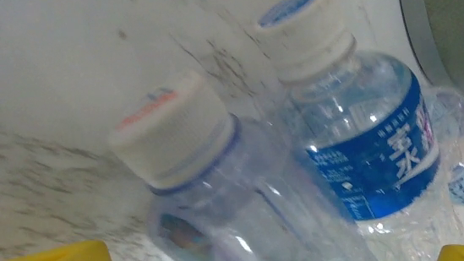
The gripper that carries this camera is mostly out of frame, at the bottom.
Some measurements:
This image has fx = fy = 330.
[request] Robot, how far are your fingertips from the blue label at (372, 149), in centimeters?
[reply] 5 cm
